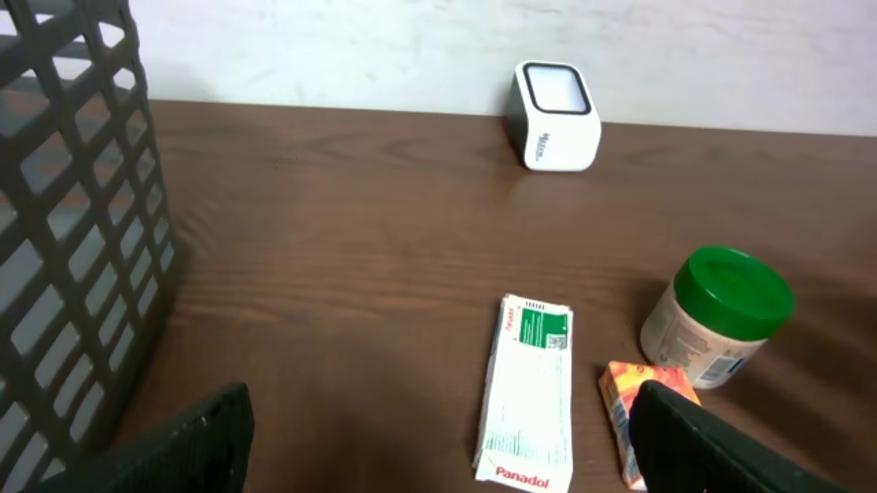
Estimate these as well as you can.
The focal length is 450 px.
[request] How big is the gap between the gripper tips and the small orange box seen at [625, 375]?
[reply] 23.2cm
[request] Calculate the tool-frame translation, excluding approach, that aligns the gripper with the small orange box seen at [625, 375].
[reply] 12.0cm right; 12.9cm down
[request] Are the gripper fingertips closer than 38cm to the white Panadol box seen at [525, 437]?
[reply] Yes
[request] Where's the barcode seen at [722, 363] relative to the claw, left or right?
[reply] Right
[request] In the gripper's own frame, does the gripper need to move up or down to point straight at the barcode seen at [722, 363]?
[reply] Down
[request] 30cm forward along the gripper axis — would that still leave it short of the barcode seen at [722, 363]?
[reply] No
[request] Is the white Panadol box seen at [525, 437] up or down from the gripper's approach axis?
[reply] Down
